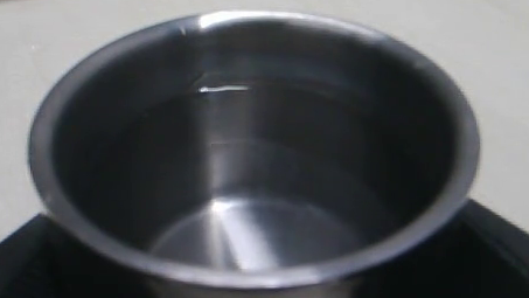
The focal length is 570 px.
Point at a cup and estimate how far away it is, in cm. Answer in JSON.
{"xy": [251, 177], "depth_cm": 14.8}
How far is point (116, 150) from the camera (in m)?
0.13
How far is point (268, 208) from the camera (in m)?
0.15
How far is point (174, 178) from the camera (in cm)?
14.3
